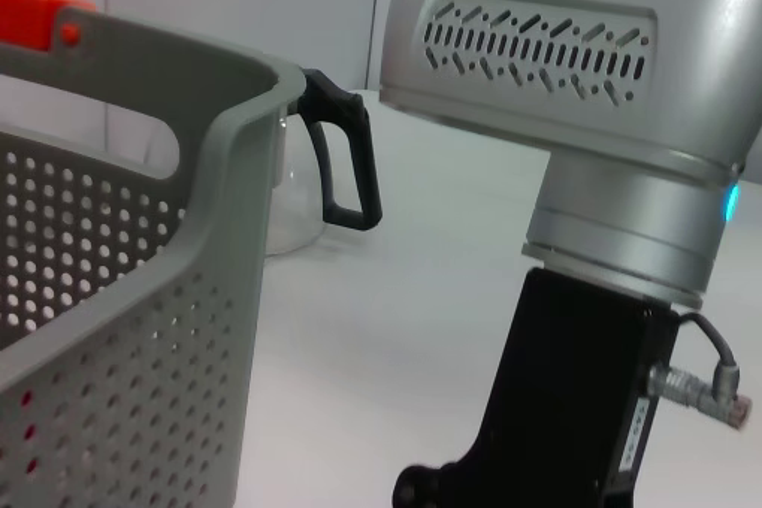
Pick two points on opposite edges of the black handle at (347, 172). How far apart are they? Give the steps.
Actual size ≈ 11.6 cm
Endpoints: (315, 69), (365, 230)
Size in pixels = √((365 − 315)² + (230 − 69)²) = 169 px
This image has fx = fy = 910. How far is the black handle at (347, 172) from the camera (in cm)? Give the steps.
Distance from the camera = focal length × actual size ÷ size in pixels = 910 × 11.6 ÷ 169 = 62.5 cm
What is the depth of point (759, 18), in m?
0.245
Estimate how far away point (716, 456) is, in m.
0.474
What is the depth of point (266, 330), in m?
0.522
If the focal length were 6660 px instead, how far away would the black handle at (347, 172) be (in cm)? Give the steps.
Distance from the camera = focal length × actual size ÷ size in pixels = 6660 × 11.6 ÷ 169 = 457.1 cm
